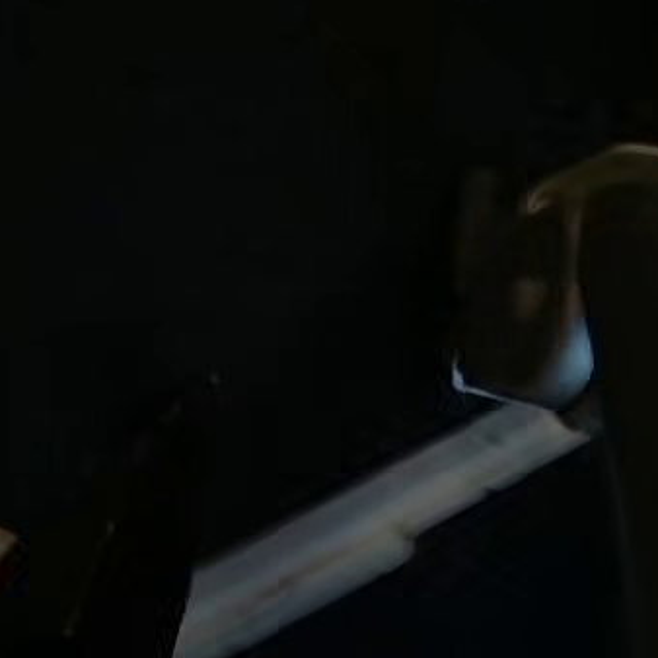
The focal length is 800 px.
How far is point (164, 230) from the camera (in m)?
0.544
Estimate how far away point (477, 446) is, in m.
0.598
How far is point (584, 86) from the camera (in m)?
0.584
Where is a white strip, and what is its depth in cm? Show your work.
Pixel: (353, 540)
Opposite edges: (343, 496), (385, 573)
Size in pixels = √((385 - 343)² + (573 - 496)²) = 88 px
Actual size ≈ 6.9 cm
Distance = focal length × actual size / size in pixels = 800 × 6.9 / 88 = 62.7 cm
